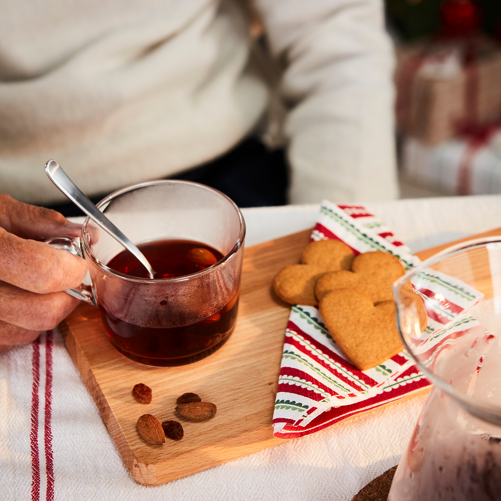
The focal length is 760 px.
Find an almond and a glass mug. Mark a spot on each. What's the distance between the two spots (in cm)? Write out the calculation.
Almond: at (197, 410), depth ≈ 41.5 cm
Glass mug: at (164, 300), depth ≈ 41.3 cm
Offset across the image ≈ 6.3 cm
Depth offset = 41.5 - 41.3 = 0.2 cm
Straight-line distance = √(offset across the image² + depth offset²) = √(6.3² + 0.2²) = 6.3 cm
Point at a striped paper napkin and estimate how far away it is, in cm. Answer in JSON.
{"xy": [327, 365], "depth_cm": 43.5}
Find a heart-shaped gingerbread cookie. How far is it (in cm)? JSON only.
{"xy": [365, 325], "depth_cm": 44.8}
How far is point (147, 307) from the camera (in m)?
0.417
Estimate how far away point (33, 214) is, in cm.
47.0
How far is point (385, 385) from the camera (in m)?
0.427
